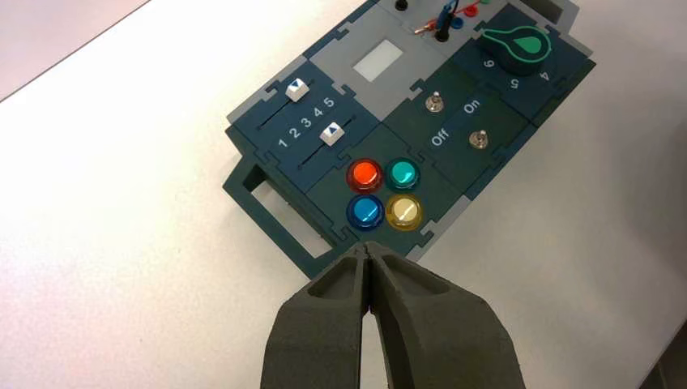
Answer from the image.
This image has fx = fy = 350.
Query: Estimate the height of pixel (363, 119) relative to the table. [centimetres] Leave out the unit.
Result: 8.7
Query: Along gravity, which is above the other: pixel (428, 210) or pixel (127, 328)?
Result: pixel (428, 210)
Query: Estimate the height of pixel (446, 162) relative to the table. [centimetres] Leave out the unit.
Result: 8.7
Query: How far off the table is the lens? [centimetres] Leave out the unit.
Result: 38.4
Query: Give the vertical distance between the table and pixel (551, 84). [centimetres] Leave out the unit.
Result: 8.7
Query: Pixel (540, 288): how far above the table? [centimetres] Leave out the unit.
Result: 0.0
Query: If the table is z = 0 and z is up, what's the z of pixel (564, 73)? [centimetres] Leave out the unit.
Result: 8.8
